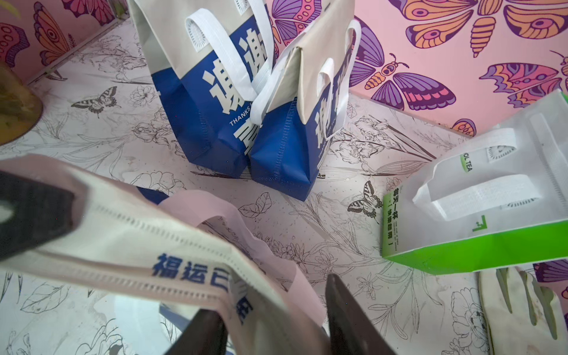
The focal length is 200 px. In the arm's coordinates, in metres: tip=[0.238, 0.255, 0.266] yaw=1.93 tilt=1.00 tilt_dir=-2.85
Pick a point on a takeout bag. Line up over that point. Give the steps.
Takeout bag: pixel (135, 249)
Going straight down, the gripper lands at: (261, 296)
Offset right in the image ≈ -0.059 m
Offset up in the image ≈ 0.010 m
Image right, in the arm's axes = (cos(yaw), sin(yaw)) = (cos(1.93), sin(1.93)) = (-0.352, 0.936)
Image up, in the arm's axes = (-sin(yaw), cos(yaw)) = (-0.936, -0.352)
Move = offset right × image right + offset up × image up = -0.059 × (-0.352, 0.936) + 0.010 × (-0.936, -0.352) = (0.011, -0.059) m
New position = tip + move = (0.238, 0.255) + (0.011, -0.059) = (0.249, 0.196) m
Distance to move = √(0.011² + (-0.059)²) = 0.060 m
Lined up to begin with (within 0.02 m)? 0.060 ≥ 0.02, so no
